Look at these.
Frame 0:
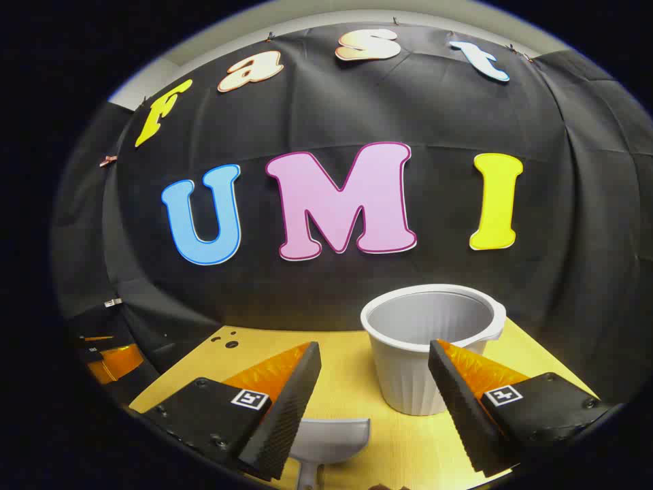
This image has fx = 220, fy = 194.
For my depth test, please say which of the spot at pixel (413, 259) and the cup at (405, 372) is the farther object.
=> the spot at pixel (413, 259)
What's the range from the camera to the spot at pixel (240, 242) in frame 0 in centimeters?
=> Estimated at 63.2 centimetres.
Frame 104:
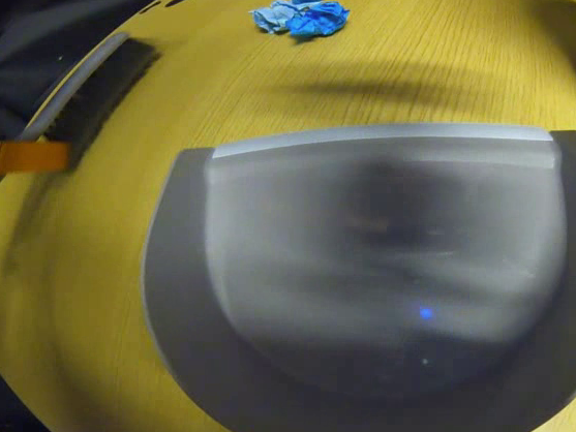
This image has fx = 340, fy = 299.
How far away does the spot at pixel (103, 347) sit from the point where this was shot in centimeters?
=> Somewhere near 19.3 centimetres.
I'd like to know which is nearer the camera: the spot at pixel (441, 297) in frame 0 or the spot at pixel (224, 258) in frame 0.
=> The spot at pixel (441, 297) in frame 0 is closer.
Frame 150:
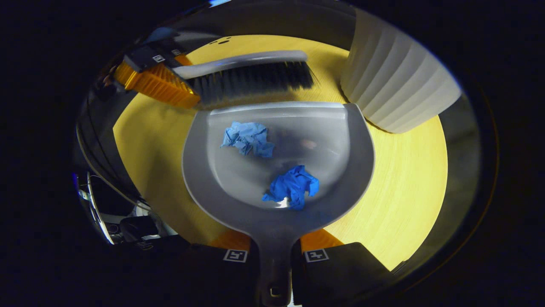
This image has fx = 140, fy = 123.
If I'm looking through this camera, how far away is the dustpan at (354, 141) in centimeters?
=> It's roughly 14.2 centimetres from the lens.
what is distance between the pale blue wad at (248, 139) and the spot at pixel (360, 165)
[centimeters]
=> Looks like 13.3 centimetres.
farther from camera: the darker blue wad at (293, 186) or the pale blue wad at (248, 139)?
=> That's the pale blue wad.
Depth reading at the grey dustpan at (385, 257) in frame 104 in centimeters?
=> The camera is 15.0 centimetres from the grey dustpan at (385, 257) in frame 104.
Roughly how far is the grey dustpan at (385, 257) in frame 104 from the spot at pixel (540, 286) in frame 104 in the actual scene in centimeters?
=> It's about 7.8 centimetres.
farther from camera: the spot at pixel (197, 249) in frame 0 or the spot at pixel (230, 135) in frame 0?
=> The spot at pixel (197, 249) in frame 0, by depth.
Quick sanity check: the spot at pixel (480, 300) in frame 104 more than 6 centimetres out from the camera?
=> yep
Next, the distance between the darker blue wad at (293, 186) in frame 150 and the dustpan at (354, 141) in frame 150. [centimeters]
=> Around 9.5 centimetres.
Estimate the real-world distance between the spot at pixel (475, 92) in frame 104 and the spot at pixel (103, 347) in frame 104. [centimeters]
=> It's about 31.0 centimetres.
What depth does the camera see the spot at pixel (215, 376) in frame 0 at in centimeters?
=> Somewhere near 50.1 centimetres.
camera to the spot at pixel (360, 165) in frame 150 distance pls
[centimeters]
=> 12.1 centimetres, roughly.
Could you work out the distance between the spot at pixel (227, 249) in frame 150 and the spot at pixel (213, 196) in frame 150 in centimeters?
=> My estimate is 7.9 centimetres.
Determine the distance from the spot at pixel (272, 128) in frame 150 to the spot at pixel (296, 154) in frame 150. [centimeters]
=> Straight line: 4.6 centimetres.
